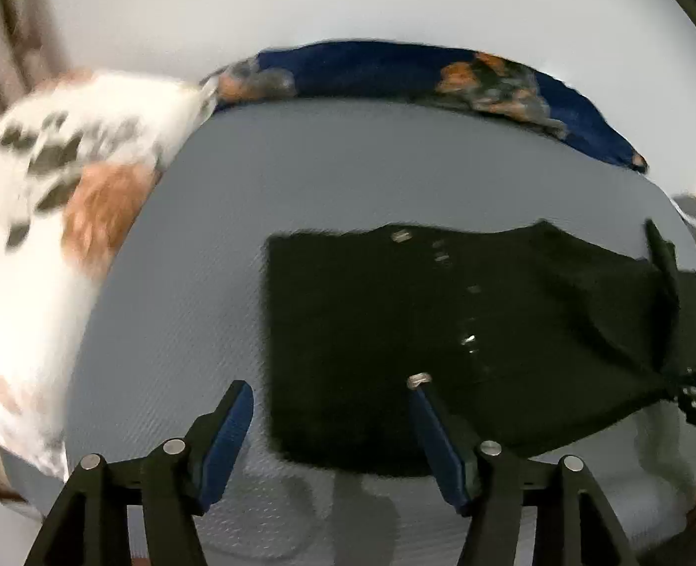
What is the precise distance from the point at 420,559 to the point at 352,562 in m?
0.04

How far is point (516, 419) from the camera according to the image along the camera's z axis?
0.18 m

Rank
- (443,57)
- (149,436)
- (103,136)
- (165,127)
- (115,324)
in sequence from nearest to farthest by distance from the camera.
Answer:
(149,436) → (115,324) → (103,136) → (165,127) → (443,57)

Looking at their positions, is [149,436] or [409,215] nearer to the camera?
[149,436]

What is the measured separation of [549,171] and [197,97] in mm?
584

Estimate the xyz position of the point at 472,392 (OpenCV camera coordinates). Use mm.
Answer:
(89, 75, 193)

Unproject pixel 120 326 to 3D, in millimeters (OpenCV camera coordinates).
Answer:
(-196, 34, 210)

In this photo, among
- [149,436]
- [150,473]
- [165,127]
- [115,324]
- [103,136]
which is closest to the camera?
[150,473]

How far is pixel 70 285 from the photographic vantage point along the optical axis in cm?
21.4

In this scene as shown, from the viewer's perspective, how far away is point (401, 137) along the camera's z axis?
1.267ft

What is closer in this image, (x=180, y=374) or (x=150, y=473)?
(x=150, y=473)

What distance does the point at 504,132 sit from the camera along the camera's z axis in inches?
17.41

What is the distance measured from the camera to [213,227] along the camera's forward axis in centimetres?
27.4

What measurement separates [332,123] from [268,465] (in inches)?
16.41

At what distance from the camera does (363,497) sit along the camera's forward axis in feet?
0.53

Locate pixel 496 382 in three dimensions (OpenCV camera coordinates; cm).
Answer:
(11.0, 7.0, 19.8)

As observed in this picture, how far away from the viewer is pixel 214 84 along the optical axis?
43.4 centimetres

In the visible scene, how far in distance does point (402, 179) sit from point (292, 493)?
0.32 m

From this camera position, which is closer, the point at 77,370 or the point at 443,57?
the point at 77,370

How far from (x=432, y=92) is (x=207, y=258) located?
46.2 centimetres

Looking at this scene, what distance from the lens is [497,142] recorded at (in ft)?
1.35

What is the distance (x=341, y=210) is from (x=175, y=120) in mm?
317

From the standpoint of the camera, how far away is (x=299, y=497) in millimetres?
157
